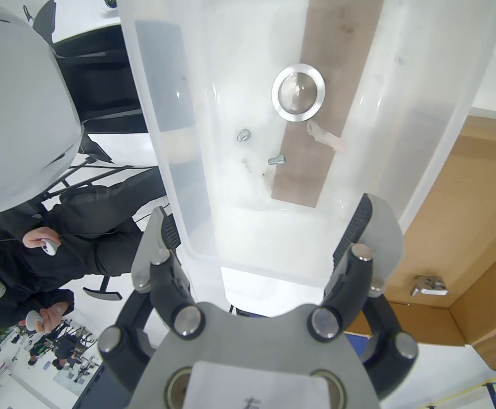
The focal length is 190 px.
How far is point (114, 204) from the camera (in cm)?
72.9
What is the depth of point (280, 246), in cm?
31.0
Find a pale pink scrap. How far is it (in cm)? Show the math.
Position in the image: (325, 137)
Edges: (307, 126), (345, 149)
Size in the image = √((345 - 307)² + (149 - 126)²) = 44 px
Physical size ≈ 5.0 cm
Distance = focal length × physical size / size in the image = 190 × 5.0 / 44 = 21.6 cm
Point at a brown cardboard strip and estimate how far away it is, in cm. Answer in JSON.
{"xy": [310, 162], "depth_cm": 22.3}
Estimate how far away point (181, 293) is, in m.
0.070
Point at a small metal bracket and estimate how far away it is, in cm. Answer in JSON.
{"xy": [428, 285], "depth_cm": 26.7}
